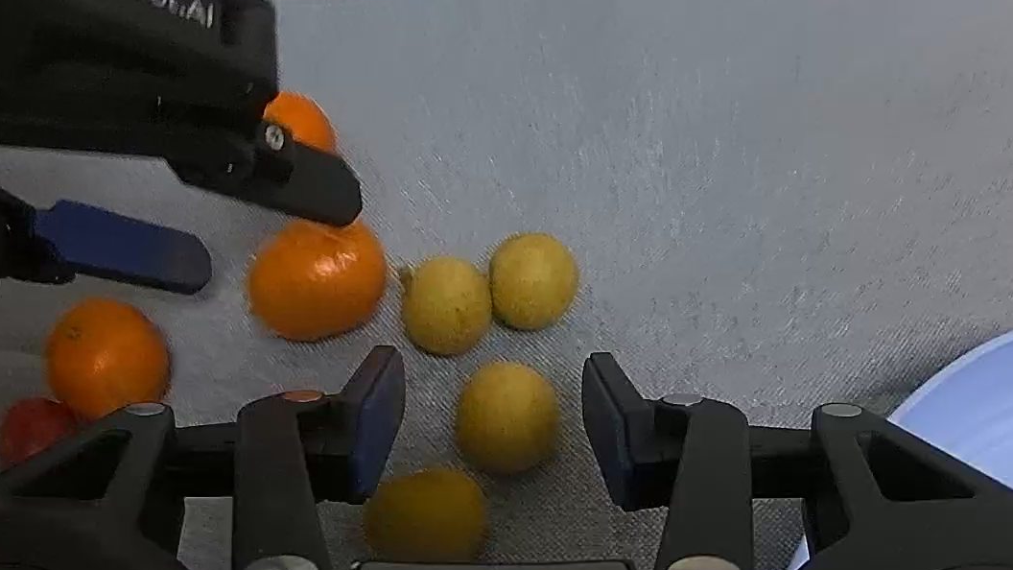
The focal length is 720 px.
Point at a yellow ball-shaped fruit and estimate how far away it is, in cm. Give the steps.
Position in the image: (508, 410)
Edge pixels: (456, 417), (558, 417)
Span in pixels = 558 − 456 = 102 px
Actual span ≈ 2.5 cm
Depth = focal length × actual span / span in pixels = 720 × 2.5 / 102 = 17.6 cm
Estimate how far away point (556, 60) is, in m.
0.273
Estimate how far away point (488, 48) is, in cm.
28.4
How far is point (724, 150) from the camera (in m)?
0.232
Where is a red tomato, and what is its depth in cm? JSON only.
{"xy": [34, 423], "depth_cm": 16.9}
